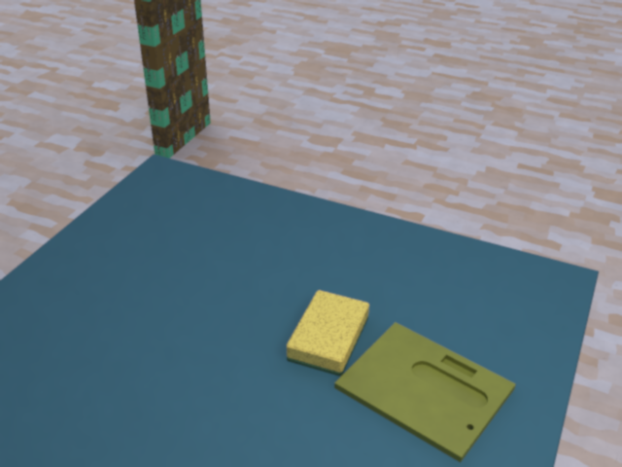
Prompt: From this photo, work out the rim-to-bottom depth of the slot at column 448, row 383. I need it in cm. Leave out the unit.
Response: 0.6

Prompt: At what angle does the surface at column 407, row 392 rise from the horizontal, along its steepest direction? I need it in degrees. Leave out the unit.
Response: 0

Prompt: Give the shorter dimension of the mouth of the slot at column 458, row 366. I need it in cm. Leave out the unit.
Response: 1.4

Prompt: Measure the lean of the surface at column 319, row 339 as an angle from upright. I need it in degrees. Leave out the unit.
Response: 90

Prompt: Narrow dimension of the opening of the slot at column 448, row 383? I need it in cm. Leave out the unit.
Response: 2.8

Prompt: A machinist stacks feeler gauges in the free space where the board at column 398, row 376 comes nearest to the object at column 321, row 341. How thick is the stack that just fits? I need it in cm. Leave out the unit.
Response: 0.4

